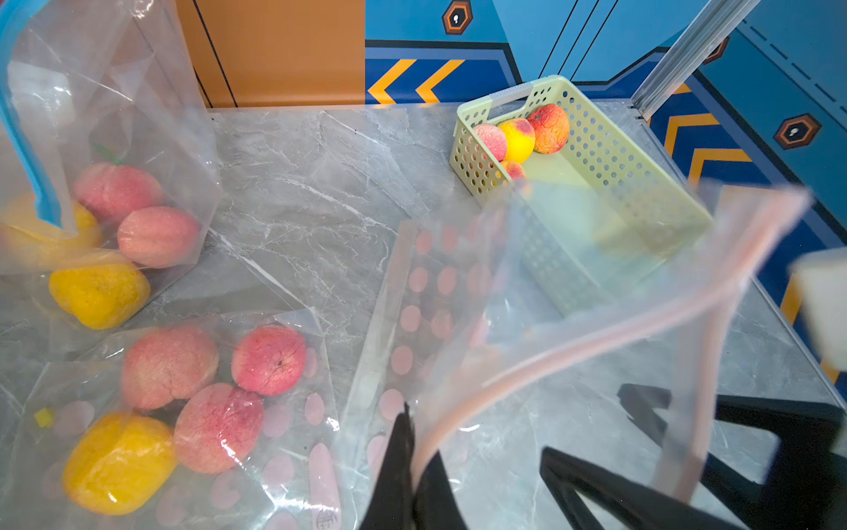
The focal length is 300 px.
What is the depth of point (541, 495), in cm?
28.9
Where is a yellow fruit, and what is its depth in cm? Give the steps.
Pixel: (121, 462)
Edges: (83, 437), (156, 490)
Size in the image = sqrt((156 - 83)^2 + (490 - 437)^2) = 90 px
Physical size ≈ 6.3 cm
Distance = focal length * physical size / size in the image = 300 * 6.3 / 90 = 21.0 cm
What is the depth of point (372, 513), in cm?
6.0
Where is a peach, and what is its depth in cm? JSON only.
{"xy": [269, 357], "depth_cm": 25.7}
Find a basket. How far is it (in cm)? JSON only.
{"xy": [654, 217], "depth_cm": 41.2}
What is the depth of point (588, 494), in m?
0.117
